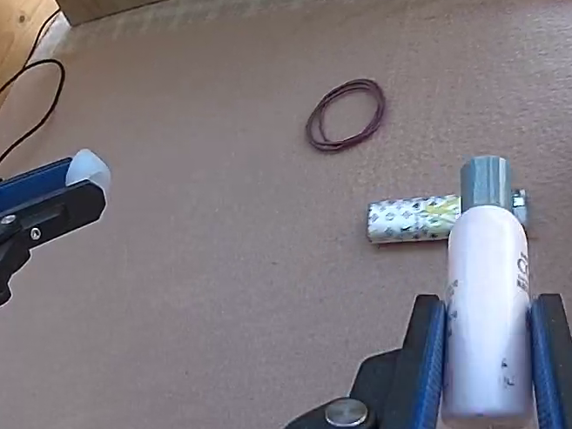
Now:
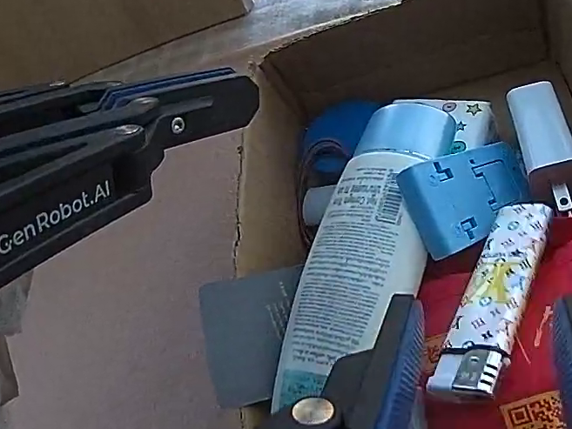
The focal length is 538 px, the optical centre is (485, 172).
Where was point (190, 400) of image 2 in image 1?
hidden
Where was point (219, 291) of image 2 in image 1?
out of view
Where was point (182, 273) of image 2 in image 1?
hidden
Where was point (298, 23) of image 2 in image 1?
out of view
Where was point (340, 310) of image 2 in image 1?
out of view
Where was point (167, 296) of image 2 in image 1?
hidden
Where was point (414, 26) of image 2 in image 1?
out of view
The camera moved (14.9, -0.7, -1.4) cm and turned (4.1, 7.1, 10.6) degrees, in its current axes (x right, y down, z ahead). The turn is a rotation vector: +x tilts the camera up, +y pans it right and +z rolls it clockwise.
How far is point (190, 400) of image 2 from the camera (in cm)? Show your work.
In image 1: hidden, so can't triangulate
Estimated depth ≈ 23.3 cm
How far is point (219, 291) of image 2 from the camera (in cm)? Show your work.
In image 1: out of view, so can't triangulate
Estimated depth ≈ 18.4 cm
